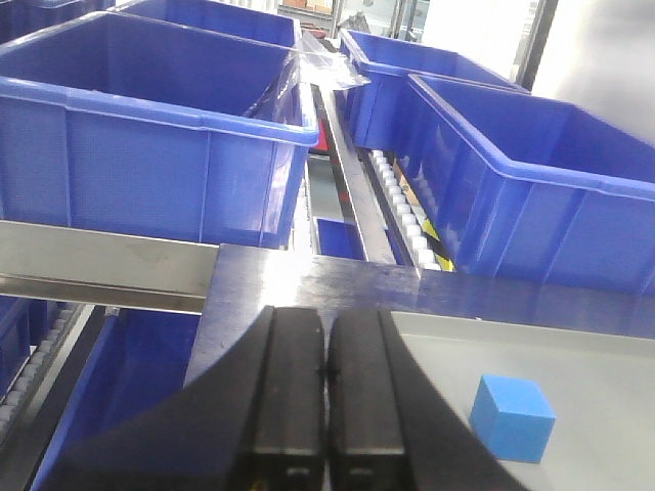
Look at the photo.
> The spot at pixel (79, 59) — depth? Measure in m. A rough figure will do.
0.75
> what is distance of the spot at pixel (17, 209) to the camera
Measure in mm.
531
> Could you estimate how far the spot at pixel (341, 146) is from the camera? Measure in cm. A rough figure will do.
90
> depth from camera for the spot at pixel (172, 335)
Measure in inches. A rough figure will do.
45
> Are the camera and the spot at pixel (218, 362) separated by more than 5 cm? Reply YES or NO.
YES
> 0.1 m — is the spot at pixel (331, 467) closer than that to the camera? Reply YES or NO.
YES
